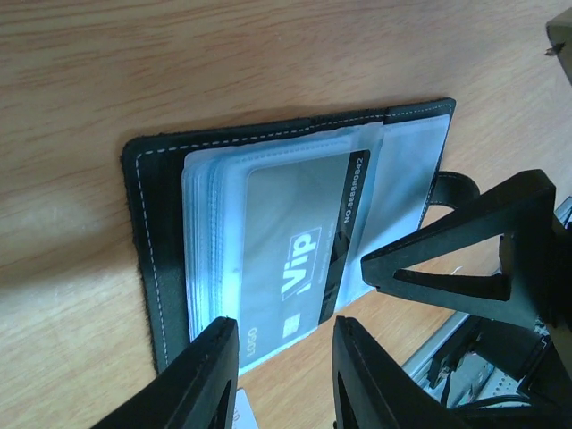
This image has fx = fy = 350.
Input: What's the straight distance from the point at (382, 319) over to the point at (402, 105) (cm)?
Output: 15.6 centimetres
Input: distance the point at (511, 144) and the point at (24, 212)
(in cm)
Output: 29.9 centimetres
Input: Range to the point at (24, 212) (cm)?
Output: 7.6 centimetres
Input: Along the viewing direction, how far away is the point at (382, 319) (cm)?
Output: 24.4 centimetres
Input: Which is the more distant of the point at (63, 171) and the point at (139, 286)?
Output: The point at (139, 286)
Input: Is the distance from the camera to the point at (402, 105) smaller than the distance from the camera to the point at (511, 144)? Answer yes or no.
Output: Yes
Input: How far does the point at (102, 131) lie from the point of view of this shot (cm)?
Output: 8.0 centimetres
